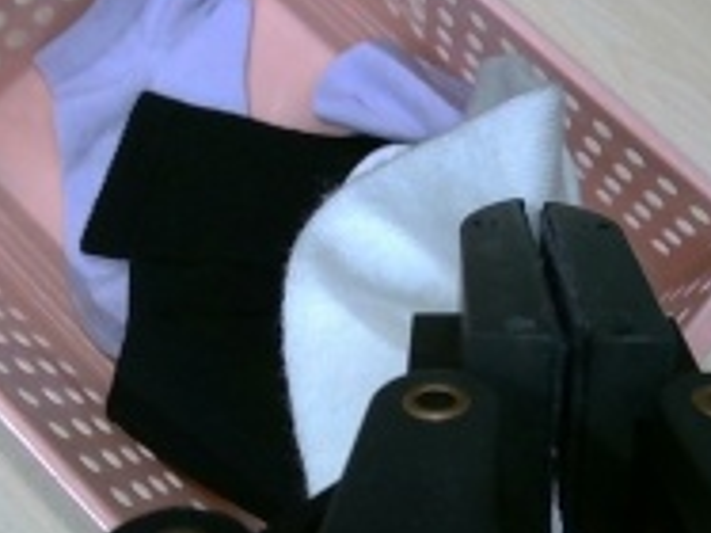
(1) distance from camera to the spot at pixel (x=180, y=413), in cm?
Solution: 31.8cm
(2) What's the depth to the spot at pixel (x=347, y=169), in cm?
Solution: 34.4cm
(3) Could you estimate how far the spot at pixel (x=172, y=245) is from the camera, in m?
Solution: 0.341m
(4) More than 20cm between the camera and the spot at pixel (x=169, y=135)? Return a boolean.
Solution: true
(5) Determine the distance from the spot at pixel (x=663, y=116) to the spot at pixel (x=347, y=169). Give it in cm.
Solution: 14.1cm
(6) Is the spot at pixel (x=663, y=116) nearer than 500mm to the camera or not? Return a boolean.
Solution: true
